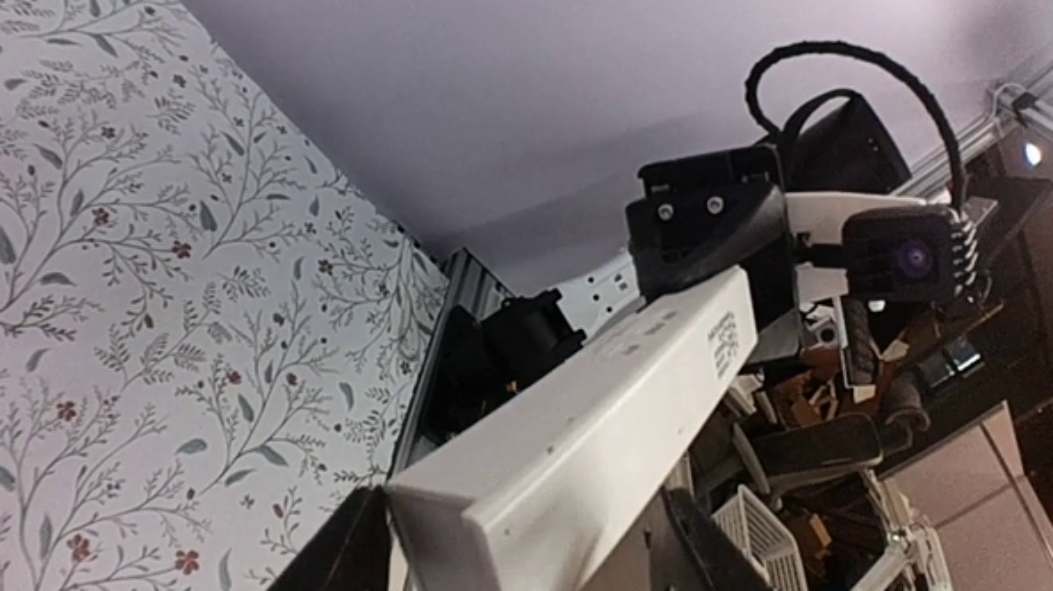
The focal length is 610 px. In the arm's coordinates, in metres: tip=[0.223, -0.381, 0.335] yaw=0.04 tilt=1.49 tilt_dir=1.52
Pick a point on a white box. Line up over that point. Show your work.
White box: at (613, 412)
Going straight down, the gripper lands at: (520, 521)
Error right in the image ~ 0.009 m
Error up in the image ~ 0.021 m
Image right, in the arm's axes = (cos(yaw), sin(yaw)) = (cos(0.04), sin(0.04)) = (0.999, 0.040)
Image up, in the arm's axes = (-sin(yaw), cos(yaw)) = (-0.040, 0.999)
Move = error right * image right + error up * image up = 0.009 * (0.999, 0.040) + 0.021 * (-0.040, 0.999) = (0.008, 0.021) m
Goal = tip + move = (0.223, -0.381) + (0.008, 0.021) = (0.231, -0.360) m
Length of the move = sqrt(0.008**2 + 0.021**2) = 0.022 m
Lined up before moving (within 0.02 m)? 0.022 >= 0.02, so no
